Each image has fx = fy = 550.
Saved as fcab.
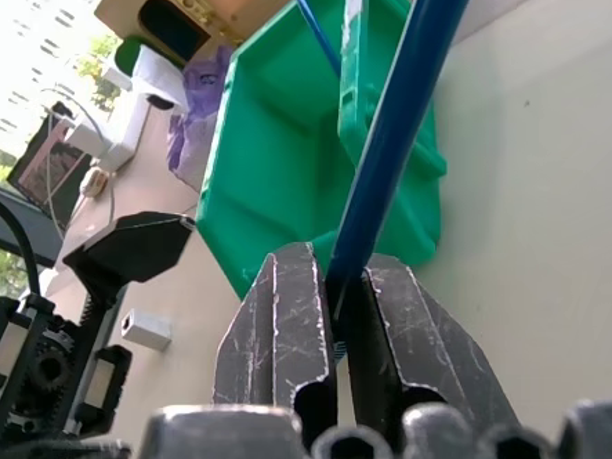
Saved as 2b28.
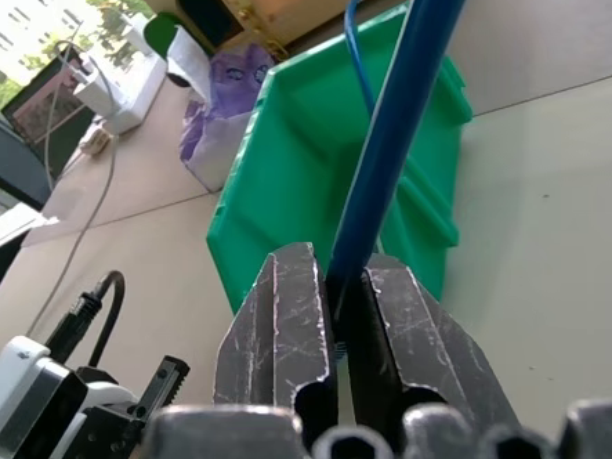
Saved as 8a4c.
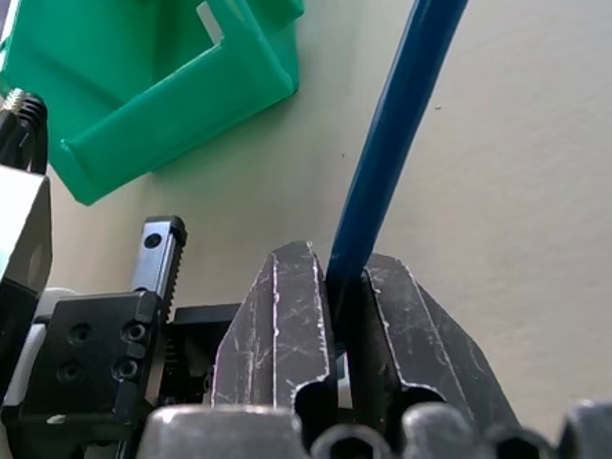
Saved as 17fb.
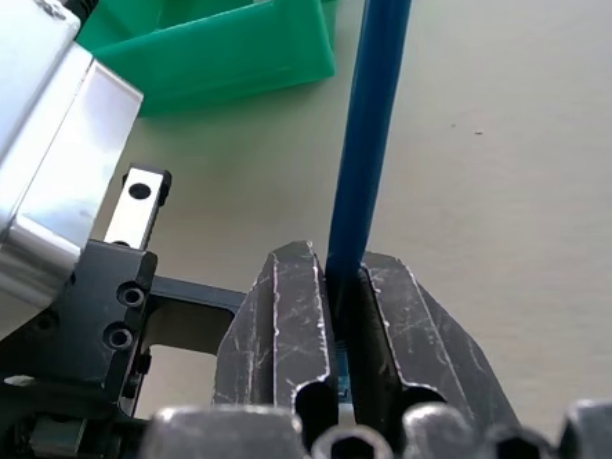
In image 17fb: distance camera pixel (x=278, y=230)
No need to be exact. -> about 0.20 metres
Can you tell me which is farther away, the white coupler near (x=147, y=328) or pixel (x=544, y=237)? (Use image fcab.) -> the white coupler near (x=147, y=328)
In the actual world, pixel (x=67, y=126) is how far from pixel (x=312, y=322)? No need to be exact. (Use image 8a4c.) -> about 0.22 metres
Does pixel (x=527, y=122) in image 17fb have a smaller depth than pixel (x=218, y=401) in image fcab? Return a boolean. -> false
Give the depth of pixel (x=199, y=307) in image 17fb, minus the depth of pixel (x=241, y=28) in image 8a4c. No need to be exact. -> -0.06 metres
